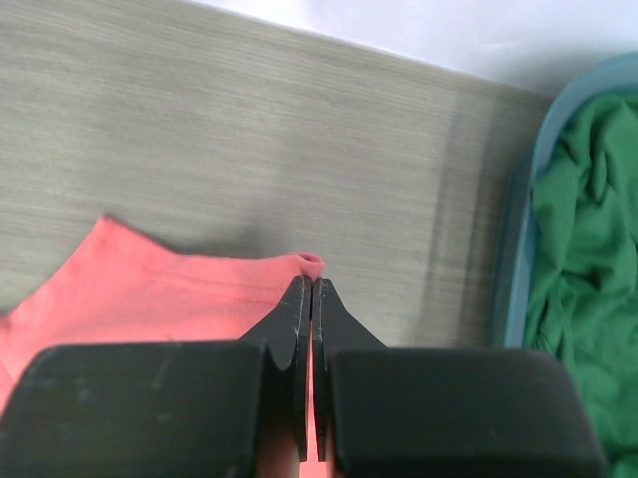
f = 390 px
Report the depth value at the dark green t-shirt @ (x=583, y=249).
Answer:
Approximately 21.8 centimetres
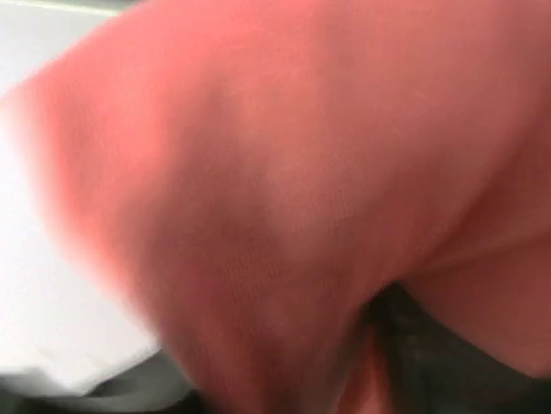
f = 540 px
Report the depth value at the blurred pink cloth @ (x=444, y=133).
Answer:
Approximately 10.9 centimetres
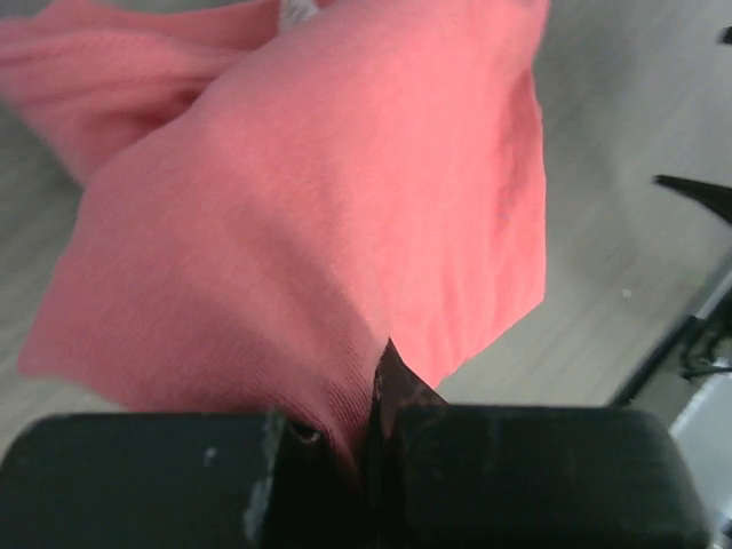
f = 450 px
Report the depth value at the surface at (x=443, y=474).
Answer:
Approximately 3.1 centimetres
